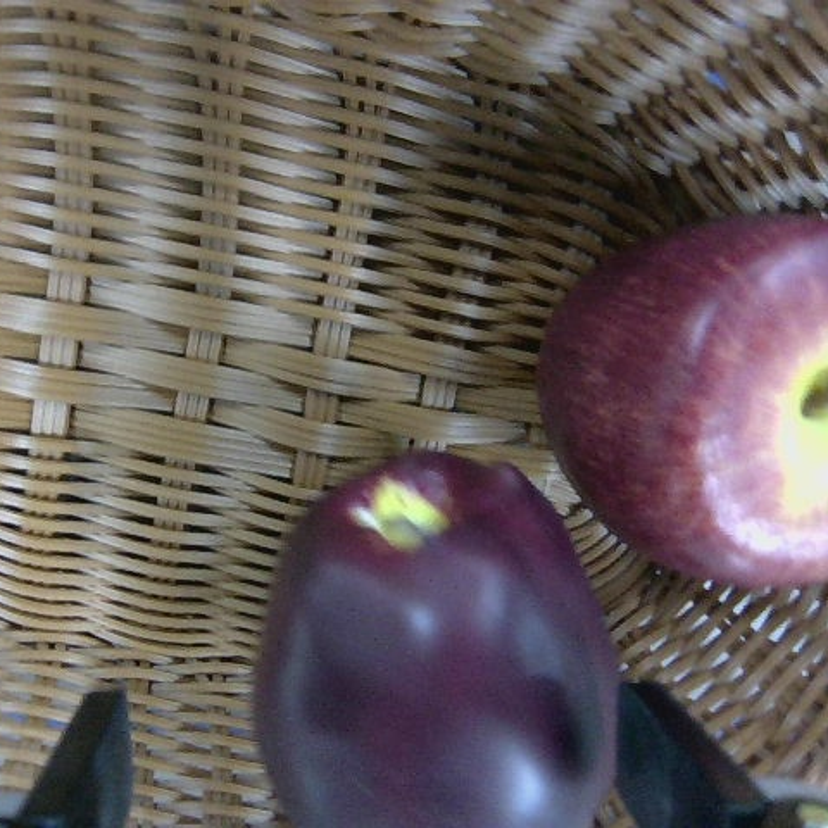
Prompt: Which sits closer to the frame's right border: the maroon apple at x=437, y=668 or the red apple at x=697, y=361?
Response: the red apple

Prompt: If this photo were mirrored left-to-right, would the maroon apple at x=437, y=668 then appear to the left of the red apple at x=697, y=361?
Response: no

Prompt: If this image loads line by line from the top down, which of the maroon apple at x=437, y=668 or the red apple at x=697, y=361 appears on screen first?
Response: the red apple

